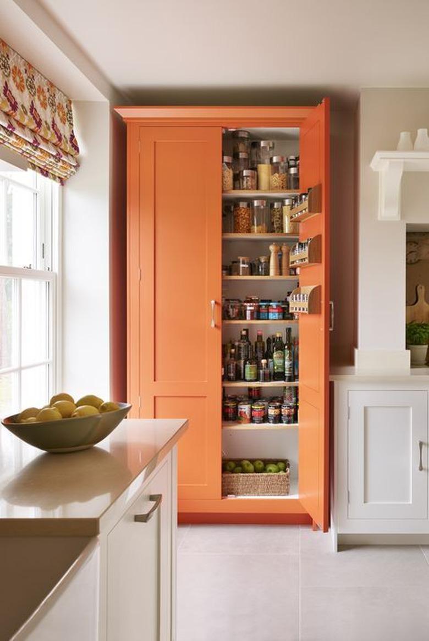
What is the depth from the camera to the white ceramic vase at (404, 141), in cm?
324.6
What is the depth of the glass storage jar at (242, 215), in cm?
364.3
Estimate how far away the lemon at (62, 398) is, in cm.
169.7
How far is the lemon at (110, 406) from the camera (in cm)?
171.5
